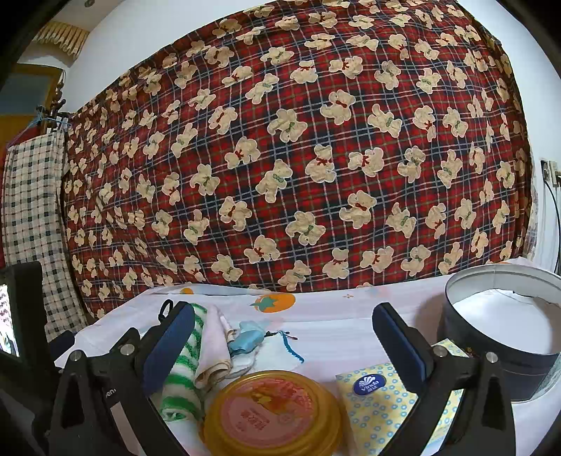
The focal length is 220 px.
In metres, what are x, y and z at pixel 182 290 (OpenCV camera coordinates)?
(-0.276, 0.133, 0.538)

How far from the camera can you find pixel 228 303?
18.38 inches

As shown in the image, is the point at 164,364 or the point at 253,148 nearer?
the point at 164,364

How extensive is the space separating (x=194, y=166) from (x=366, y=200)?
367 mm

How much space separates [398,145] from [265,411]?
45.3 centimetres

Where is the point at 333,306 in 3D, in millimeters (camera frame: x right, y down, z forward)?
(98, 124, 392)

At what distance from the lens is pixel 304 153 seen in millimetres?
386

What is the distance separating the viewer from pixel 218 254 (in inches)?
18.61

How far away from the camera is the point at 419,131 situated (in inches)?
12.75

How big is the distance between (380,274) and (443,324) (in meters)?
0.229

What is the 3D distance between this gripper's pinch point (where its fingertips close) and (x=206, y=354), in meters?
0.139

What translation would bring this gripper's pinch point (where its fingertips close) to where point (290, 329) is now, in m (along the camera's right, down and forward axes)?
(0.012, 0.110, 0.209)

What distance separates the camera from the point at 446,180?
347mm

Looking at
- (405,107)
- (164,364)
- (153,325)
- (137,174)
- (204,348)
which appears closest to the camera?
(164,364)

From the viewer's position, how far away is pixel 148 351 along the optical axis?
6.2 cm

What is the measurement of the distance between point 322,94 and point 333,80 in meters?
0.042

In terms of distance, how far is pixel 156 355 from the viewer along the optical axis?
0.065 m

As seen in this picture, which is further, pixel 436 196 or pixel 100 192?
pixel 100 192

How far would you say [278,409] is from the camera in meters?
0.131

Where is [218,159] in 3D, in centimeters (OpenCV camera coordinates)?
(-13.5, -17.3, 41.4)

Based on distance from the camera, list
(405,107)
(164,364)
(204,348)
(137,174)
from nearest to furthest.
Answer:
(164,364)
(204,348)
(405,107)
(137,174)

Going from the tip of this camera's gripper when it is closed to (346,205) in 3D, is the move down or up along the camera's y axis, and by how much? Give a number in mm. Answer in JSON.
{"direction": "up", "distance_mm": 106}

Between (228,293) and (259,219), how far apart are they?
0.206 m

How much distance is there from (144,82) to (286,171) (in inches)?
20.54

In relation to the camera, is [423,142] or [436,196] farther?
[436,196]

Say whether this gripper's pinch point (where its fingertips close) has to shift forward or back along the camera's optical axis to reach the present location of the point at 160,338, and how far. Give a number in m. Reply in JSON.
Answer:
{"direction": "back", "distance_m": 0.057}

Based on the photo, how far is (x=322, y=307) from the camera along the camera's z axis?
399 mm
